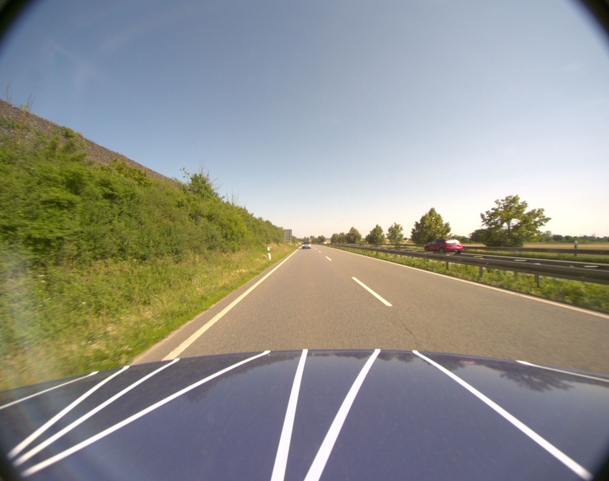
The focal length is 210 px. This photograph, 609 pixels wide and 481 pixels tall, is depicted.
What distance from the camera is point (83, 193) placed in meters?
6.22

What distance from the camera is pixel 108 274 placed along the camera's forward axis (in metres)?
6.86

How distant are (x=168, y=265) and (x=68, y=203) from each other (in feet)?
13.9

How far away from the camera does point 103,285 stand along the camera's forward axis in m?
6.29

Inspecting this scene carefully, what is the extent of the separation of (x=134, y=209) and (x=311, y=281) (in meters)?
7.95

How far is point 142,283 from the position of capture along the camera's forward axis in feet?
24.3

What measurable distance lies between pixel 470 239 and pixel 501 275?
12810 millimetres

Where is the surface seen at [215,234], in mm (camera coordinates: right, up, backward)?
(-6225, 582, -14779)

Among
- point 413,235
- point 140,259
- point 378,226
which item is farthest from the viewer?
point 378,226

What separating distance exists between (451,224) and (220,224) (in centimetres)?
3701

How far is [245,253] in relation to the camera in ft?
66.6

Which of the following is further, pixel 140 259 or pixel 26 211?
pixel 140 259

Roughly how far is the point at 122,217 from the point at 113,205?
1.89ft

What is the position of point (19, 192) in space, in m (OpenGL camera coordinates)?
(-6.74, 1.19, -5.03)

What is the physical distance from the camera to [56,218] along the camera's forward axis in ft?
18.3

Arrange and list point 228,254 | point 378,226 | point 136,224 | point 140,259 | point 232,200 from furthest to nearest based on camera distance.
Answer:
point 378,226
point 232,200
point 228,254
point 136,224
point 140,259

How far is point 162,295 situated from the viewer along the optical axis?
689 cm

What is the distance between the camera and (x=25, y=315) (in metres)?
4.34

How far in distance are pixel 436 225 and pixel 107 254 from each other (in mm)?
43159

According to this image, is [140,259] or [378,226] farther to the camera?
[378,226]

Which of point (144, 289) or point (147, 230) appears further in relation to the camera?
point (147, 230)

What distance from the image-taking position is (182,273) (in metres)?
9.55

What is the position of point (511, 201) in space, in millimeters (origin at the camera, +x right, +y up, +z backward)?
(22607, 4545, -23484)
